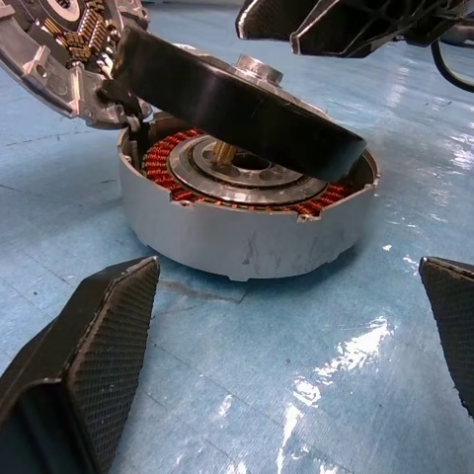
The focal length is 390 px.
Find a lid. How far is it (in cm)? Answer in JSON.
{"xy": [239, 104], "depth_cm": 9.5}
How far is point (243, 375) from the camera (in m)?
0.103
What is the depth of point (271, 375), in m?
0.104
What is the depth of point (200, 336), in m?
0.111
